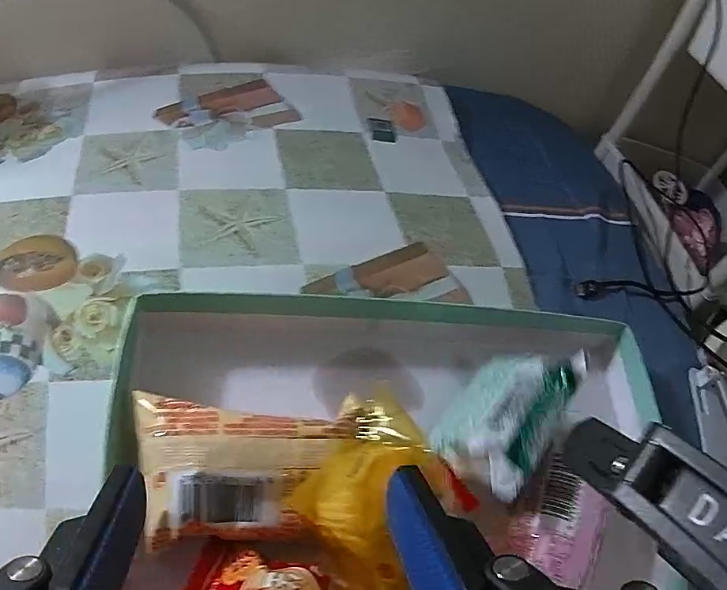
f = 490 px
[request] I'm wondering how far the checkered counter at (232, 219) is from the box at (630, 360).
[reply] 26.5 cm or so.
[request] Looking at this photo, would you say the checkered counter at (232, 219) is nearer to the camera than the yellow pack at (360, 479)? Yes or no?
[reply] no
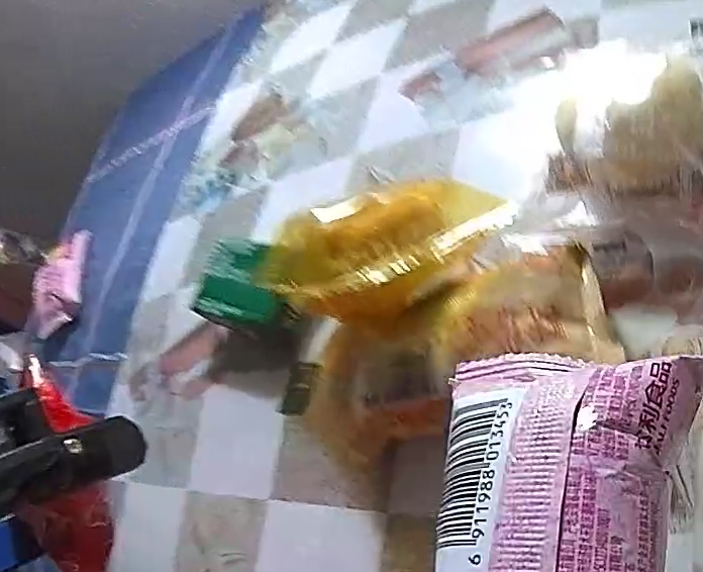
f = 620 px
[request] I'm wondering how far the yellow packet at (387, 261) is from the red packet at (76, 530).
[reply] 14.6 cm or so.
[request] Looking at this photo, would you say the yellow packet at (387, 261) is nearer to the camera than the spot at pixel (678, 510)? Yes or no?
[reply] no
